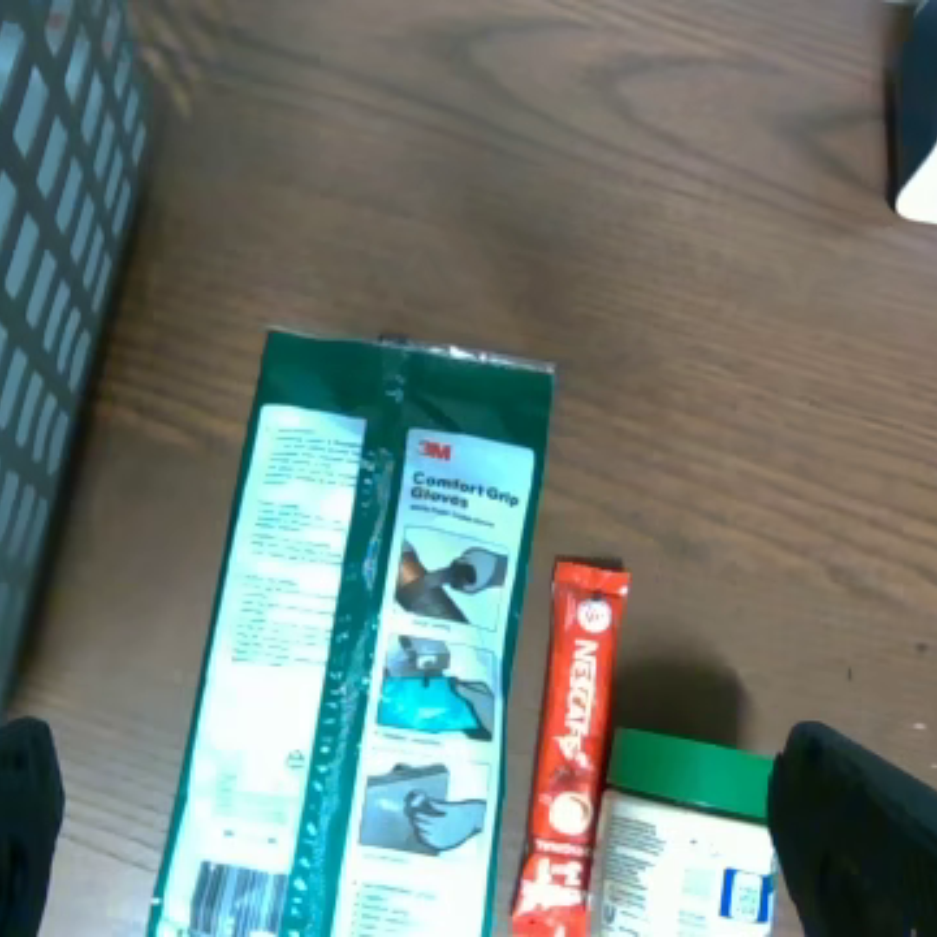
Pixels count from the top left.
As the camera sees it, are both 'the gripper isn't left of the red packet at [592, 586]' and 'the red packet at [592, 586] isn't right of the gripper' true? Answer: no
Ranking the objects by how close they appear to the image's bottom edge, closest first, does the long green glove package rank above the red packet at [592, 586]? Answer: yes
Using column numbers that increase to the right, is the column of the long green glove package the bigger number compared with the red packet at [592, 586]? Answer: no
